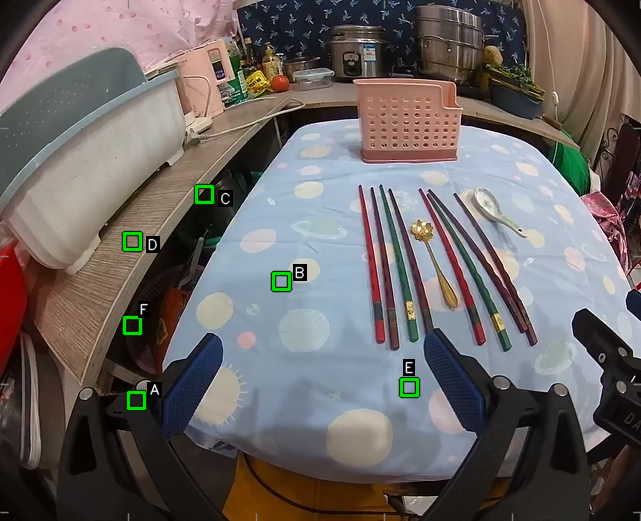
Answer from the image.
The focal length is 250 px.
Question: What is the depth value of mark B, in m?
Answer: 0.265

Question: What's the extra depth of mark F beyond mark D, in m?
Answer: 0.211

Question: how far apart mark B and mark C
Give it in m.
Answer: 0.427

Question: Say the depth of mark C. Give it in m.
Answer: 0.555

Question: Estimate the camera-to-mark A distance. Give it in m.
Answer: 0.054

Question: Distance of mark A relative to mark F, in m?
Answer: 0.586

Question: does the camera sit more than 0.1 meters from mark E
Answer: yes

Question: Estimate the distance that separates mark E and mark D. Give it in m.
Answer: 0.349

